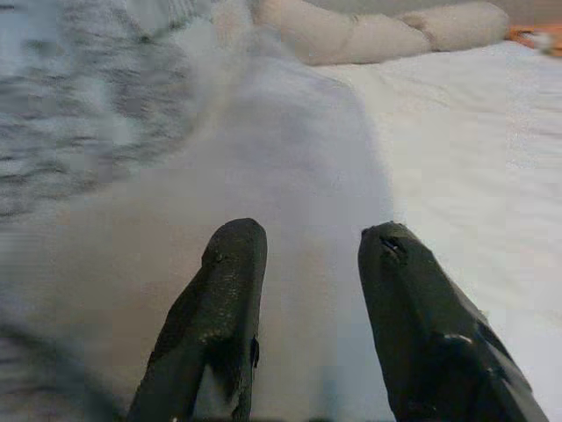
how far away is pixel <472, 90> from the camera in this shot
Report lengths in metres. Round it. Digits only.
0.81
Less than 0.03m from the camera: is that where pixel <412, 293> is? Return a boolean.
false
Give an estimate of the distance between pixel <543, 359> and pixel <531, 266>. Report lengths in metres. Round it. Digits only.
0.12
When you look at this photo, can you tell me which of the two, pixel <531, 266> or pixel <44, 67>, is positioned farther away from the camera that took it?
pixel <531, 266>
